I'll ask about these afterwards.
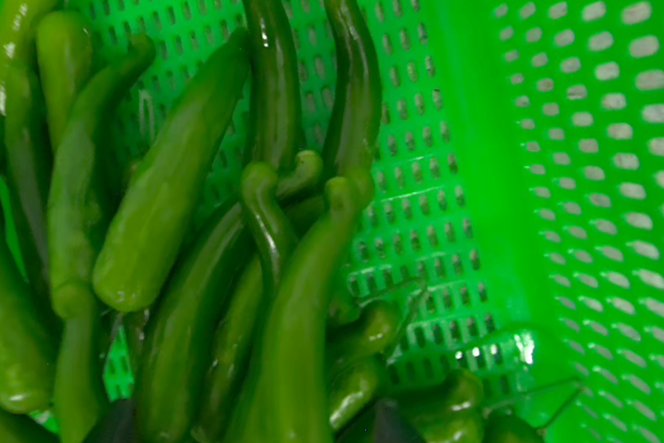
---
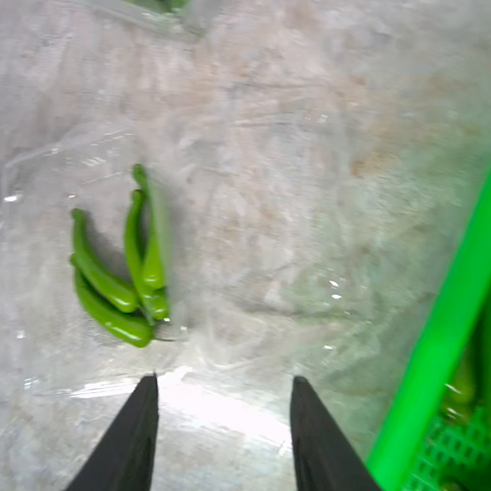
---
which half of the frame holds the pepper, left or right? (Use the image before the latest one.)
left
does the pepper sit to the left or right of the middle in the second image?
left
